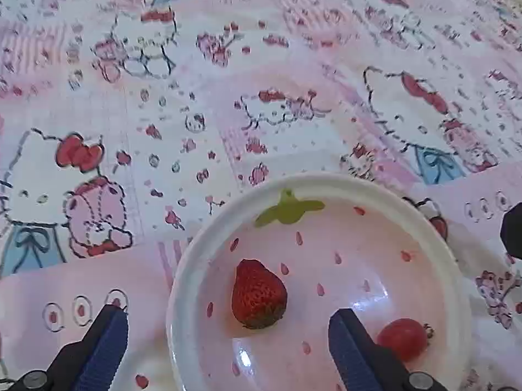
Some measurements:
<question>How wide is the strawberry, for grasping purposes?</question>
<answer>The width of the strawberry is 32 mm.</answer>
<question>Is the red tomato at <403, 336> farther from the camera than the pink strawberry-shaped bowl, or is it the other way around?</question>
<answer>Comparing the red tomato at <403, 336> with the pink strawberry-shaped bowl, the object at greater depth is the pink strawberry-shaped bowl.</answer>
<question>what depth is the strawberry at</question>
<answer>Looking through the camera, the strawberry is about 191 mm away.</answer>
